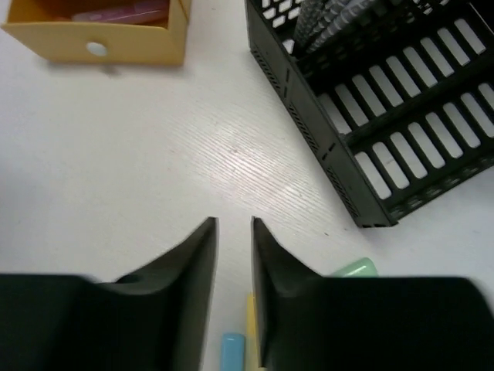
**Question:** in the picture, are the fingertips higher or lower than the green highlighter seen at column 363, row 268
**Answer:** Higher.

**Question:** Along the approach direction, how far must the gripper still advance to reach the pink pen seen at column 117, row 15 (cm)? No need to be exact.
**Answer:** 31 cm.

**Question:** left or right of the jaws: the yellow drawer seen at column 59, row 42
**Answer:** Left.

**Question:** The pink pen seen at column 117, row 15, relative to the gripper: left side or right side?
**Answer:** Left.

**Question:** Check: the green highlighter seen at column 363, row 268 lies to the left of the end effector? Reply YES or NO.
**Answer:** NO.

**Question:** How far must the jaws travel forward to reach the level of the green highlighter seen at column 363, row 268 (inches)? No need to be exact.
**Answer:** 2 in.

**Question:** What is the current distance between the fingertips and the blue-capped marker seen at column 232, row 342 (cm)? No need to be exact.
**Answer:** 22 cm.

